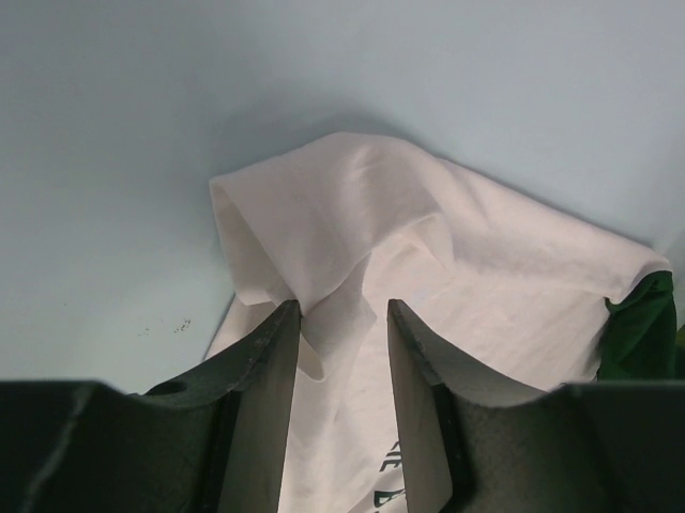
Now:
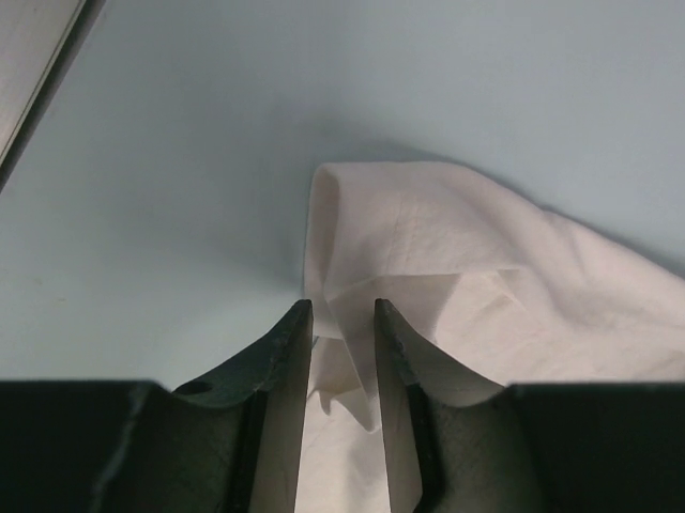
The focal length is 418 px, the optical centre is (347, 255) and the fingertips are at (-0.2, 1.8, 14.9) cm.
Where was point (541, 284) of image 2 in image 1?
[449, 233]
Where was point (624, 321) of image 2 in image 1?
[528, 262]
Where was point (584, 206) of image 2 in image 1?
[476, 155]
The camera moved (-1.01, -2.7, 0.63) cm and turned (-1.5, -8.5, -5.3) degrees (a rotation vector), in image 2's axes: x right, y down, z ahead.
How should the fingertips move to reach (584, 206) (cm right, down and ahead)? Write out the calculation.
Same point in image 1: (476, 155)
Lens distortion: small
Without the rotation = (476, 155) rotated by (1.5, 8.5, 5.3) degrees = (559, 153)
Shift in y = 153 - 206 = -53 px
Pixels from centre = 153 - 255 = -102 px
Depth = (focal length * move down - pixels from centre * move ahead) / shift = (418 * (-2.7) - (-102) * 0.63) / (-53) = (-1128.6 - (-64.26)) / (-53) = -1064.34 / (-53) = 20.1 cm
Right of the camera = (x - centre x) * depth / focal length = (584 - 347) * 20.1 / 418 = 11.4 cm
Down from the camera = (y - centre y) * depth / focal length = (206 - 255) * 20.1 / 418 = -2.4 cm
Offset = (right, down, depth) - fingertips = (11.4, -2.4, 20.1) - (-0.2, 1.8, 14.9) = (11.6, -4.2, 5.2) cm
If I closed now, would that point be between the fingertips? no
